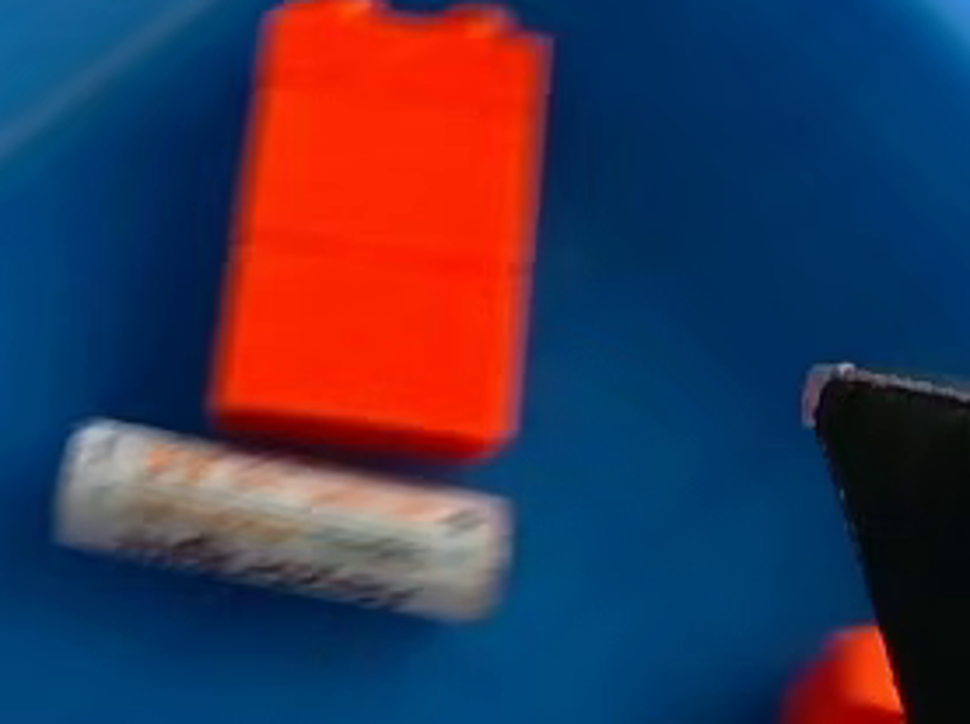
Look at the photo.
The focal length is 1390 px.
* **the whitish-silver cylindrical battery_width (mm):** 15
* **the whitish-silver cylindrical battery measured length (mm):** 55
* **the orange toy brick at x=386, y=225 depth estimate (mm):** 169
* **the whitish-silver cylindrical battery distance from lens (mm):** 164
